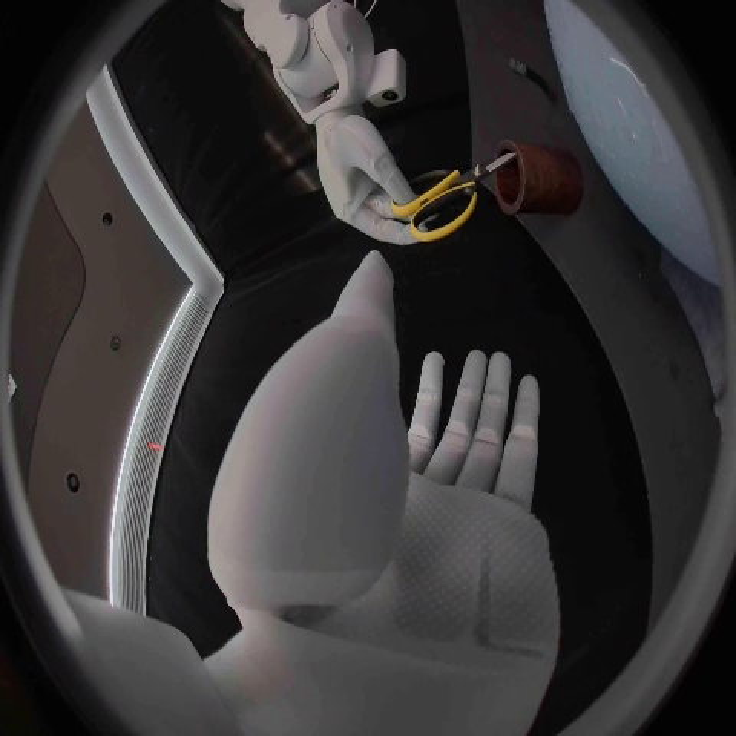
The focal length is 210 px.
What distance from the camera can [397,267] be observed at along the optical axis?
808mm

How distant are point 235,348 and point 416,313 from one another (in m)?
0.887

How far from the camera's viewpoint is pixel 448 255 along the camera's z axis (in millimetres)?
753

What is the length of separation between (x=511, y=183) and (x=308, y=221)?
3.694 feet

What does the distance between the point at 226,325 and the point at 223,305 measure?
9.95 inches

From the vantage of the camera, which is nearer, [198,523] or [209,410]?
[198,523]

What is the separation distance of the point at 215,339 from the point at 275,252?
0.580m

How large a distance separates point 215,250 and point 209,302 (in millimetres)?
311

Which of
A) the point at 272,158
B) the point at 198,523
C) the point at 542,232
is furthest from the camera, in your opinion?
the point at 272,158

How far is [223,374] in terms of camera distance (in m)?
0.885

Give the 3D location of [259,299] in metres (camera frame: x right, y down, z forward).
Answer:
(-0.619, -0.314, 1.058)

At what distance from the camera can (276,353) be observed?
0.823 meters

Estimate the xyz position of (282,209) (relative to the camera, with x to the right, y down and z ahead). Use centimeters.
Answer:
(-50.2, -74.2, 101.2)

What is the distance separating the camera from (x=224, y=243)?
1.133m

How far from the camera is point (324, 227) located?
3.484 ft

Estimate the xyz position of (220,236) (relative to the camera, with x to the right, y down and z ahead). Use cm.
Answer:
(-102.1, -72.4, 109.8)

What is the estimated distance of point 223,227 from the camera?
1052mm

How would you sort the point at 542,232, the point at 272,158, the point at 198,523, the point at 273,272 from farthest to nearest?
the point at 273,272
the point at 272,158
the point at 198,523
the point at 542,232

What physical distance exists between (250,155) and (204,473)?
4.123 ft

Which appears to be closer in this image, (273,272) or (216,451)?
(216,451)

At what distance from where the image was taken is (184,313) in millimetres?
1001

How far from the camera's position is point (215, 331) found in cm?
109.9
